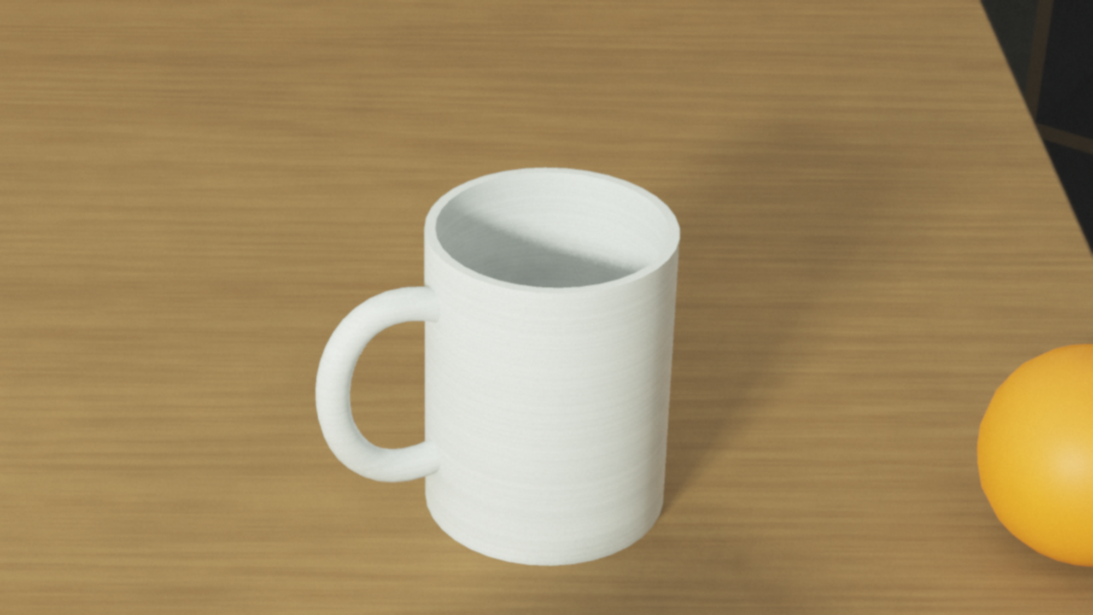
the point at (x=924, y=43) to the mug at (x=530, y=366) dist: 427 mm.
the point at (x=347, y=32) to the point at (x=542, y=545) dist: 390 mm.
the point at (x=483, y=535) to the point at (x=288, y=440) dist: 88 mm.
the point at (x=610, y=365) to the point at (x=757, y=150) dist: 289 mm.
